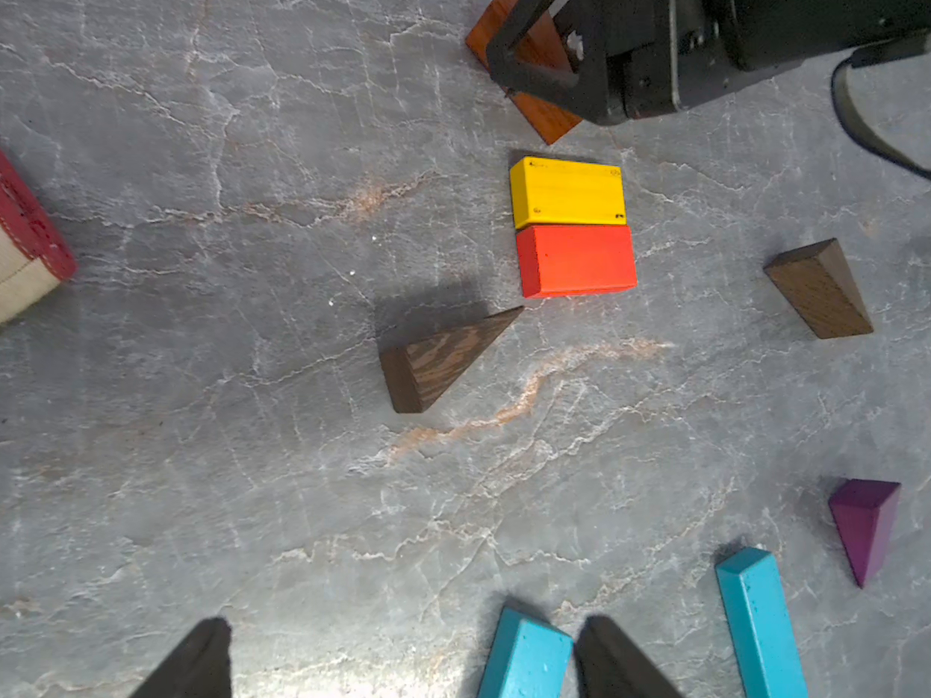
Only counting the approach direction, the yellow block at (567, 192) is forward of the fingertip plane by 19 cm.
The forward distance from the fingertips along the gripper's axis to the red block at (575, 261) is 17 cm.
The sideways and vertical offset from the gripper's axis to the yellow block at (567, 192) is 8 cm to the right and 5 cm up.
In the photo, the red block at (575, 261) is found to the right of the gripper.
